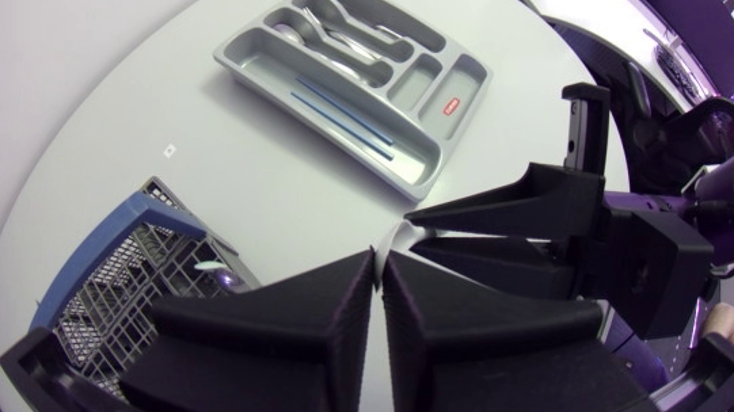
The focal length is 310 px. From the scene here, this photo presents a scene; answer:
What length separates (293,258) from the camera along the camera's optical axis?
13.92 inches

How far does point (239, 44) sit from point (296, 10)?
0.348 ft

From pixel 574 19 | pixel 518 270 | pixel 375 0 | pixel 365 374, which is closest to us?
pixel 518 270

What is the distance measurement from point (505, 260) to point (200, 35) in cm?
57.7

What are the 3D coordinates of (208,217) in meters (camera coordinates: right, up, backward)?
(-0.199, -0.018, -0.351)

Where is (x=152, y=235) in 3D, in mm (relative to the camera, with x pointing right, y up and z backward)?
(-189, -31, -224)

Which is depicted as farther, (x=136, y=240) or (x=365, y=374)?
(x=365, y=374)

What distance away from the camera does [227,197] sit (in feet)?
1.190

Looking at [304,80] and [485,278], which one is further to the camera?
[304,80]

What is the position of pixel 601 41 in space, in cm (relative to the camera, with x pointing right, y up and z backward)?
(78.9, 53.0, -69.4)

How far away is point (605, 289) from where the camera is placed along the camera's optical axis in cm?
11.6

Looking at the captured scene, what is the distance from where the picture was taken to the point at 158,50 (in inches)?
16.24

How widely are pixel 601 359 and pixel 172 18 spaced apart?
717 millimetres

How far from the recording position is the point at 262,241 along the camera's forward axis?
35.4cm

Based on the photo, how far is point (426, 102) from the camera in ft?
1.345

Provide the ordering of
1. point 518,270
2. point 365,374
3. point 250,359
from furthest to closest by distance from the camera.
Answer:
point 365,374 → point 518,270 → point 250,359

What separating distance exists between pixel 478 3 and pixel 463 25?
0.422ft

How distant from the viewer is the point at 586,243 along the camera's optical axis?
0.119m

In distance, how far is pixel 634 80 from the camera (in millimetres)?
666

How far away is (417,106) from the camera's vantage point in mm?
399

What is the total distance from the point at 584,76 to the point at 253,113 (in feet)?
2.412

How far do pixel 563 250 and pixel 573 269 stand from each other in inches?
0.50

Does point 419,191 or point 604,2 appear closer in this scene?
point 419,191
